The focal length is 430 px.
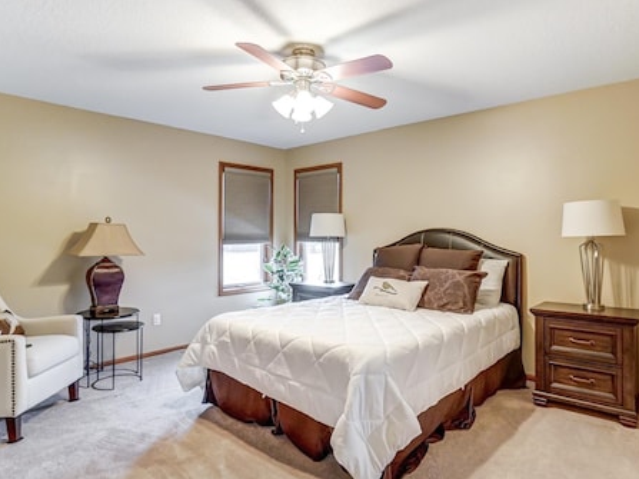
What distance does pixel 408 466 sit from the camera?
2.28m

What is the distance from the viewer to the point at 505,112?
393 centimetres

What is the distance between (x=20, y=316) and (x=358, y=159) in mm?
3730

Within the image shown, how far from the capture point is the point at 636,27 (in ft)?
8.19

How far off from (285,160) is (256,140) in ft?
2.01

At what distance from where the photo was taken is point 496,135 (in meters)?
3.99

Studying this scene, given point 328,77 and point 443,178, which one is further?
point 443,178

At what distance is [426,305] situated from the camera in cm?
346

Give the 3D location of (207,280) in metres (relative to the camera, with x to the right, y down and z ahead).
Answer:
(-1.33, 0.51, 5.19)

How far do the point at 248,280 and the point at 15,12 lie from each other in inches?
148

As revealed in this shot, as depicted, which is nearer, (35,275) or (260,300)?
(35,275)

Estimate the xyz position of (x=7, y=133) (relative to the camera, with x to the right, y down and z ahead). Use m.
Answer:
(-2.67, -0.90, 3.83)

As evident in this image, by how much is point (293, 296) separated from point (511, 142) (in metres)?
2.85

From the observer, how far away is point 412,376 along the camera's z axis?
2310mm

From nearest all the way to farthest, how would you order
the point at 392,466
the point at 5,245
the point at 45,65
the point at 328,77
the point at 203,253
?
the point at 392,466
the point at 328,77
the point at 45,65
the point at 5,245
the point at 203,253

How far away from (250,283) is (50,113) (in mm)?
2840

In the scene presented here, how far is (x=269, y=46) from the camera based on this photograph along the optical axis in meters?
2.84

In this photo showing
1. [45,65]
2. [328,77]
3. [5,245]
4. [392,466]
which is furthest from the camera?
[5,245]

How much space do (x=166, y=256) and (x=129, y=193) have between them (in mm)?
770

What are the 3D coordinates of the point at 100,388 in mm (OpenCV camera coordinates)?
(-1889, 1294, 3731)

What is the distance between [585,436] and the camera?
2664 mm

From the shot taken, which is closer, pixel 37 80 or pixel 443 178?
pixel 37 80

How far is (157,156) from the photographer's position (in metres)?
4.77
